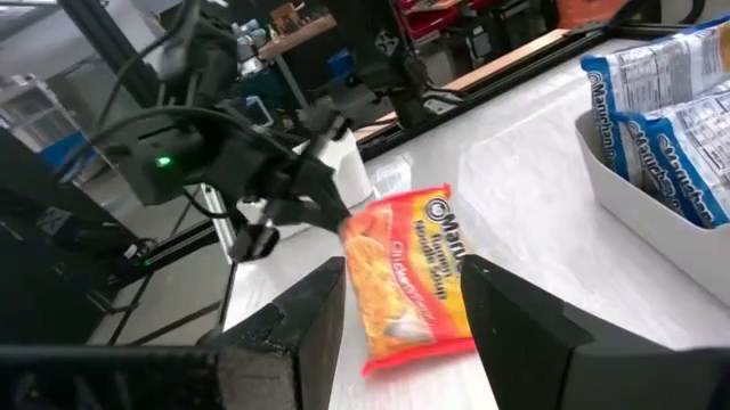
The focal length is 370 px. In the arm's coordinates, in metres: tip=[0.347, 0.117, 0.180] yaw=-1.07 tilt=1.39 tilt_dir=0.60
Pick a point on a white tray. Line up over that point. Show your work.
White tray: at (696, 246)
Spot straight below the gripper: below the image
Error right in the image: about 0.143 m
Error up in the image: about 0.102 m
Image right, in the arm's axes = (cos(yaw), sin(yaw)) = (cos(-1.07), sin(-1.07)) = (0.480, -0.877)
Image up, in the arm's axes = (-sin(yaw), cos(yaw)) = (0.877, 0.480)
Move = error right * image right + error up * image up = 0.143 * (0.480, -0.877) + 0.102 * (0.877, 0.480) = (0.158, -0.076) m
Target = tip + move = (0.347, 0.117) + (0.158, -0.076) = (0.505, 0.041) m
Distance to move = sqrt(0.158^2 + (-0.076)^2) = 0.175 m
Lined up to begin with (within 0.02 m)? 0.175 >= 0.02, so no
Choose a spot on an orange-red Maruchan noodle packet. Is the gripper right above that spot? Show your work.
Orange-red Maruchan noodle packet: at (402, 235)
Spot straight below the gripper: below the image
Error right in the image: about -0.038 m
Error up in the image: about 0.177 m
Image right, in the arm's axes = (cos(yaw), sin(yaw)) = (cos(-1.07), sin(-1.07)) = (0.480, -0.877)
Image up, in the arm's axes = (-sin(yaw), cos(yaw)) = (0.877, 0.480)
Move = error right * image right + error up * image up = -0.038 * (0.480, -0.877) + 0.177 * (0.877, 0.480) = (0.137, 0.118) m
Target = tip + move = (0.347, 0.117) + (0.137, 0.118) = (0.484, 0.235) m
Distance to move = sqrt(0.137^2 + 0.118^2) = 0.181 m
Lined up (within 0.02 m)? 0.181 >= 0.02, so no
